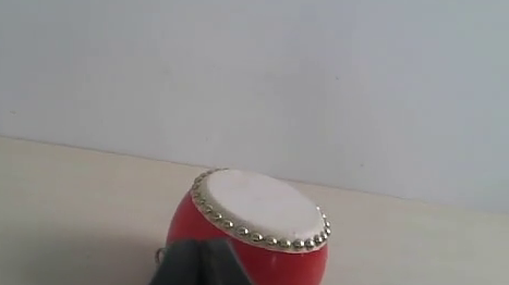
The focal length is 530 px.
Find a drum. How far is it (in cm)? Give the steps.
Location: (276, 228)
Endpoints: (190, 189), (322, 275)
Size in the image = √((322 - 190)² + (275 - 189)²) = 158 px
True size ≈ 13.0 cm
Depth = focal length × true size / size in the image = 530 × 13.0 / 158 = 43.6 cm
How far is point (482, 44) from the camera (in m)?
0.741
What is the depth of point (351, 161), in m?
0.788
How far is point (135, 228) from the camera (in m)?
0.558
